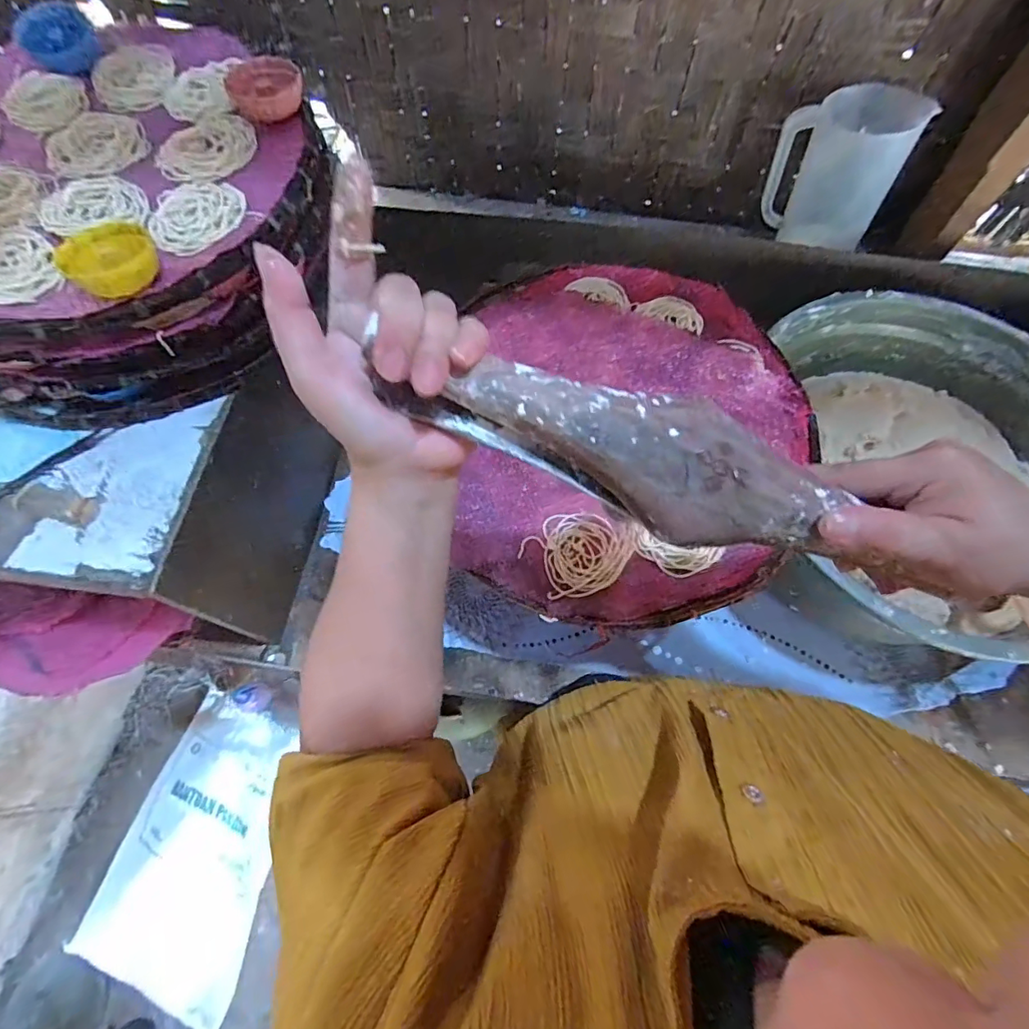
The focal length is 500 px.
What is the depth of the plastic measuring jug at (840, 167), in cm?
61.6
